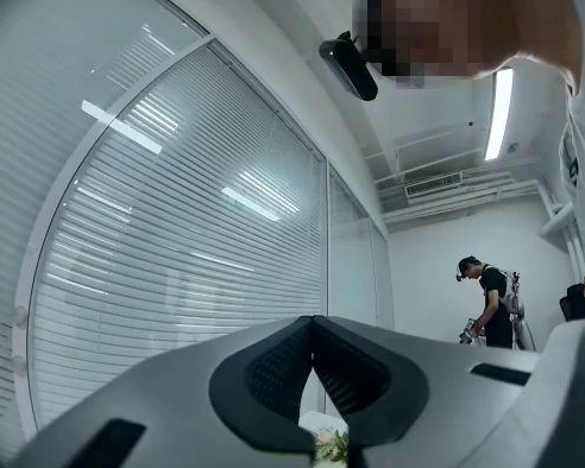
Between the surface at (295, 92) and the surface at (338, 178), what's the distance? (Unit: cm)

77.1

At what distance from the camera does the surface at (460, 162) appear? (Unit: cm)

206.5

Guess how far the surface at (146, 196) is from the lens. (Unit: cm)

40.1

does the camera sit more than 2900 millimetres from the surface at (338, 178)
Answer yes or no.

No

